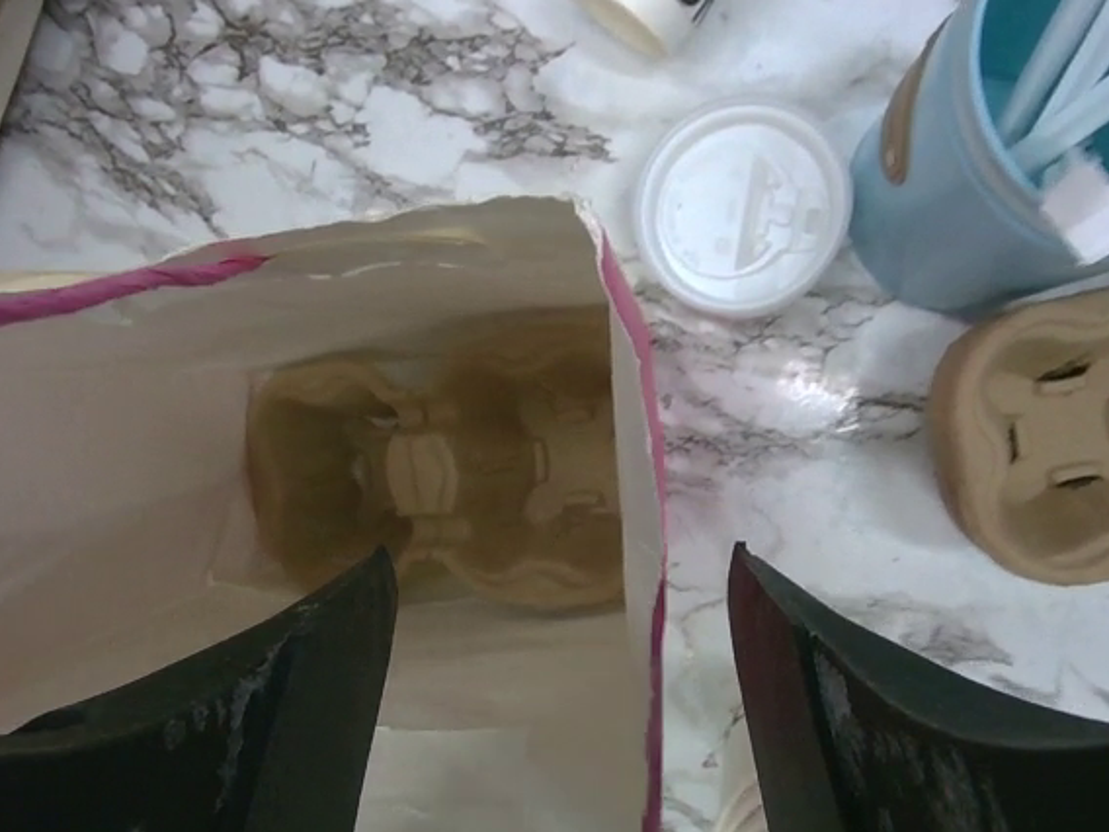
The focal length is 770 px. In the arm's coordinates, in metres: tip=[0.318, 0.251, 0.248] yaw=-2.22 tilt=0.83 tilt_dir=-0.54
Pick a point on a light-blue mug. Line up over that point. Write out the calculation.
Light-blue mug: pixel (951, 233)
Going straight down, the gripper lands at: (635, 489)
Gap right in the image ≈ 0.115 m
Gap up in the image ≈ 0.095 m
Image right, in the arm's axes = (cos(yaw), sin(yaw)) = (cos(-2.22), sin(-2.22)) = (-0.605, -0.797)
Image up, in the arm's axes = (-sin(yaw), cos(yaw)) = (0.797, -0.605)
Move = gap right × image right + gap up × image up = 0.115 × (-0.605, -0.797) + 0.095 × (0.797, -0.605) = (0.006, -0.149) m
New position = tip + move = (0.318, 0.251) + (0.006, -0.149) = (0.324, 0.102) m
Length of the move = √(0.006² + (-0.149)²) = 0.149 m
Lined up before the move (within 0.02 m)? 0.149 ≥ 0.02, so no
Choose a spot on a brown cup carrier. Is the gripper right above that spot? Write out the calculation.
Brown cup carrier: pixel (1068, 409)
Going straight down, the gripper lands at: (635, 489)
Gap right in the image ≈ 0.181 m
Gap up in the image ≈ 0.036 m
Image right, in the arm's axes = (cos(yaw), sin(yaw)) = (cos(-2.22), sin(-2.22)) = (-0.605, -0.797)
Image up, in the arm's axes = (-sin(yaw), cos(yaw)) = (0.797, -0.605)
Move = gap right × image right + gap up × image up = 0.181 × (-0.605, -0.797) + 0.036 × (0.797, -0.605) = (-0.081, -0.166) m
New position = tip + move = (0.318, 0.251) + (-0.081, -0.166) = (0.237, 0.085) m
Length of the move = √((-0.081)² + (-0.166)²) = 0.185 m
Lined up (within 0.02 m)? 0.185 ≥ 0.02, so no
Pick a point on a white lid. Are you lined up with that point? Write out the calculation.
White lid: pixel (744, 190)
Going straight down, the gripper lands at: (635, 489)
Gap right in the image ≈ 0.051 m
Gap up in the image ≈ 0.134 m
Image right, in the arm's axes = (cos(yaw), sin(yaw)) = (cos(-2.22), sin(-2.22)) = (-0.605, -0.797)
Image up, in the arm's axes = (-sin(yaw), cos(yaw)) = (0.797, -0.605)
Move = gap right × image right + gap up × image up = 0.051 × (-0.605, -0.797) + 0.134 × (0.797, -0.605) = (0.076, -0.122) m
New position = tip + move = (0.318, 0.251) + (0.076, -0.122) = (0.394, 0.129) m
Length of the move = √(0.076² + (-0.122)²) = 0.144 m
Lined up (within 0.02 m)? 0.144 ≥ 0.02, so no
